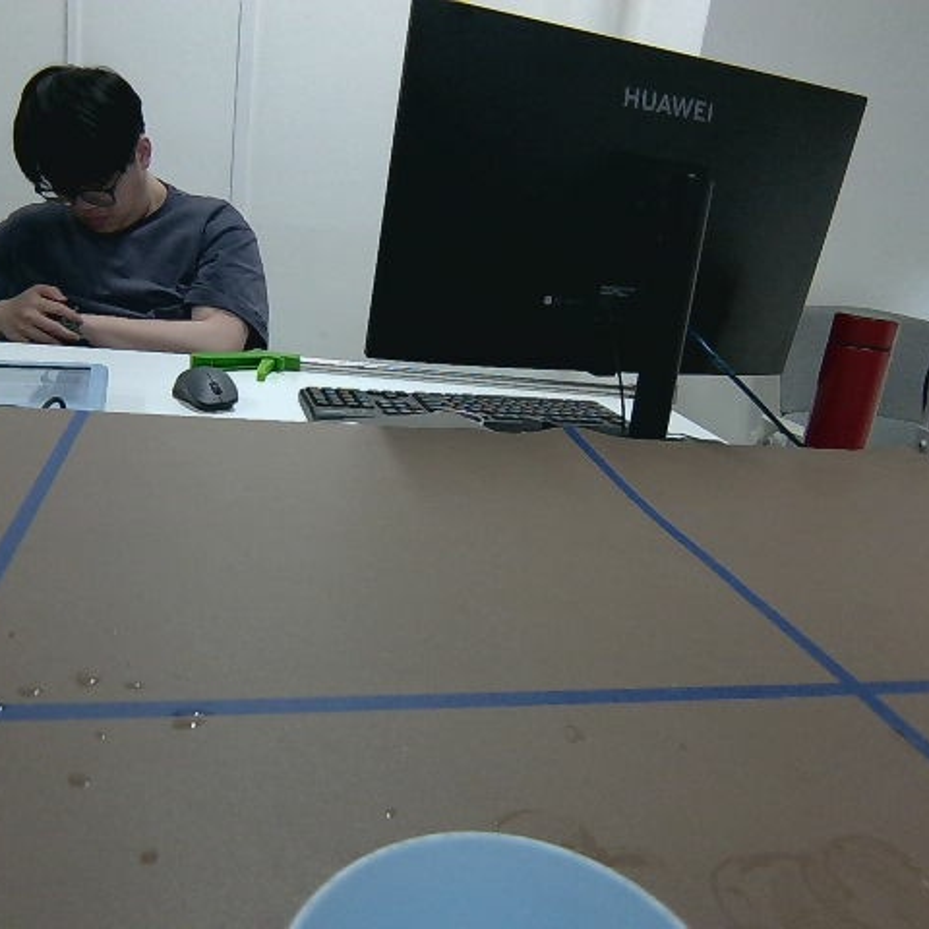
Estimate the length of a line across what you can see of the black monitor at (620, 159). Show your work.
True size ≈ 31.3 cm
Endpoints: (584, 369), (640, 45)
Size in the image = √((640 − 584)² + (369 − 45)²) = 329 px
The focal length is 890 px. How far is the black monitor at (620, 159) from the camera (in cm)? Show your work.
Distance = focal length × true size ÷ size in the image = 890 × 31.3 ÷ 329 = 84.7 cm
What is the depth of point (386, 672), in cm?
38.9
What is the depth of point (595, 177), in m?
0.86
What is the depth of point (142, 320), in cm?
149.5
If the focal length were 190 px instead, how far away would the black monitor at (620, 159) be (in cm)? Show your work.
Distance = focal length × true size ÷ size in the image = 190 × 31.3 ÷ 329 = 18.1 cm
